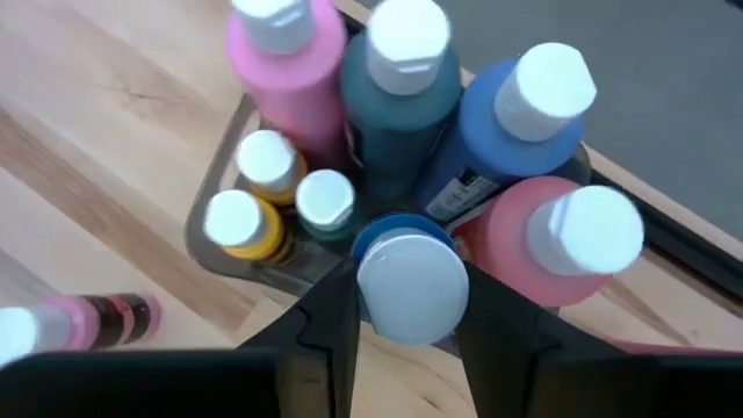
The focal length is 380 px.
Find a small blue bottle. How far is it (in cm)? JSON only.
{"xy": [514, 137], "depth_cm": 14.4}
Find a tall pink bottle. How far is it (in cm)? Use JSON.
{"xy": [553, 237], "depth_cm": 11.9}
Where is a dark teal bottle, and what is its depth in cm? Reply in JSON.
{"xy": [401, 85], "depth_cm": 13.9}
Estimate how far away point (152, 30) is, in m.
0.305
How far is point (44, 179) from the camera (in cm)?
28.0
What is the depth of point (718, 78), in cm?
123.1
